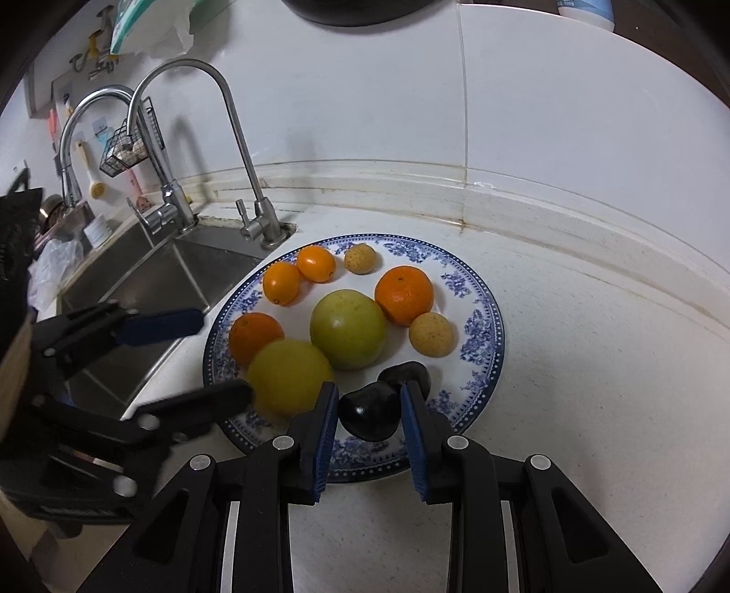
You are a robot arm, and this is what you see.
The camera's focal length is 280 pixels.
Q: How far does the camera sit from pixel (256,444)?
A: The distance from the camera to pixel (256,444) is 5.4 inches.
Q: Judge whether pixel (496,326) lies more than 5 inches away from the camera.
A: yes
Q: Which has the larger depth value, pixel (169,314) or pixel (177,201)?
A: Of the two, pixel (169,314) and pixel (177,201), the farther is pixel (177,201).
Q: Is pixel (509,487) located more distant from the camera compared to pixel (531,134)?
A: no
